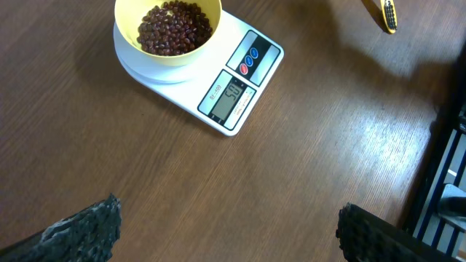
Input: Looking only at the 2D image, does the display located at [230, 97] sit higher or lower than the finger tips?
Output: higher
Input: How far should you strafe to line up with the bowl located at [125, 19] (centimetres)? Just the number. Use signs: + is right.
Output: -12.6
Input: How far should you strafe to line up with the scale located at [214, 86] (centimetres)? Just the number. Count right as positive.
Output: -2.5
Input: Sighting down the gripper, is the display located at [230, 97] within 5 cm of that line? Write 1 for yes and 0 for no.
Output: 1
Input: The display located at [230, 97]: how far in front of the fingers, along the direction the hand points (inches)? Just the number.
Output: 9.3
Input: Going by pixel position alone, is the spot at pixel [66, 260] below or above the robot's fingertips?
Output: below
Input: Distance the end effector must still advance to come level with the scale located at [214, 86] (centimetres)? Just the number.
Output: 24.0
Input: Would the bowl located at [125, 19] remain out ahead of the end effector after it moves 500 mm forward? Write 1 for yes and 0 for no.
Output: 0
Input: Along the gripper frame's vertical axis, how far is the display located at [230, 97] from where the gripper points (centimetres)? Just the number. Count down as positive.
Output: 2.7
